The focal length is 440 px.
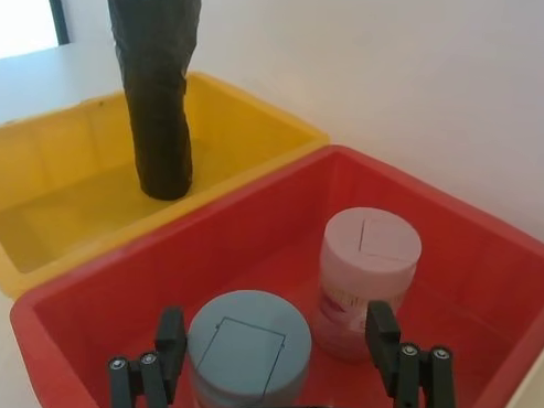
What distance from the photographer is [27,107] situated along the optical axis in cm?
49.5

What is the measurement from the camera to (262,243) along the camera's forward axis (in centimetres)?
30.6

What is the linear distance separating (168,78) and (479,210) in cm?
22.3

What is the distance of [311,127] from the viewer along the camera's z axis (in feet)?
1.138

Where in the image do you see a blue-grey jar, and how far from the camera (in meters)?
(248,346), 0.168 meters

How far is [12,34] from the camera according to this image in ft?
3.627

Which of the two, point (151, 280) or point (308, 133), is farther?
point (308, 133)

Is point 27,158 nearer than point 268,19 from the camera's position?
Yes

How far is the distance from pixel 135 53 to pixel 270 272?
17.6 centimetres

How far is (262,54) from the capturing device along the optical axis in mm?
454

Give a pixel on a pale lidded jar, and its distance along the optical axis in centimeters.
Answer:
(369,264), 21.2 centimeters

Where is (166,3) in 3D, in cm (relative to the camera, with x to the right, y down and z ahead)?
(-6.7, -12.7, 27.6)

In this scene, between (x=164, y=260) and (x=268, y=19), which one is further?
(x=268, y=19)

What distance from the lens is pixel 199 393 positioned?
167mm

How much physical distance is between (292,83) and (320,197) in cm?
15.8

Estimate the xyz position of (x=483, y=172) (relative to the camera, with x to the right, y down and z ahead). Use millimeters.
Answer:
(161, -24, 337)

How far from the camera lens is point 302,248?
0.333 metres

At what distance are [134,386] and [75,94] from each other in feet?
1.567

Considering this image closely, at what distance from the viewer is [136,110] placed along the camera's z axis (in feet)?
1.053
